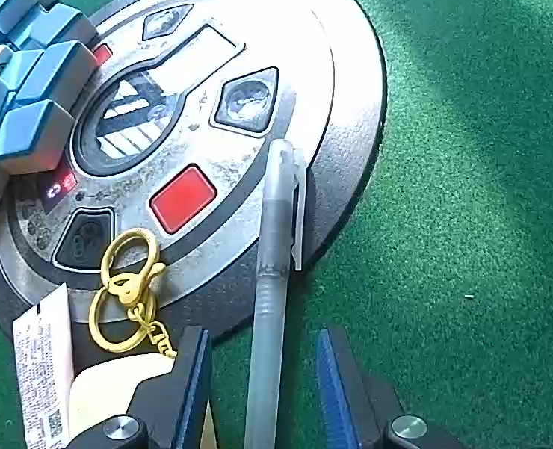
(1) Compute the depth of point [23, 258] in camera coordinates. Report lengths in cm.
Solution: 19.6 centimeters
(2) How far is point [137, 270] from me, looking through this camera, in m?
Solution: 0.169 meters
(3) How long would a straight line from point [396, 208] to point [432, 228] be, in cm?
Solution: 1.4 centimeters
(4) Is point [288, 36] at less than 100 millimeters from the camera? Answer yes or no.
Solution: no
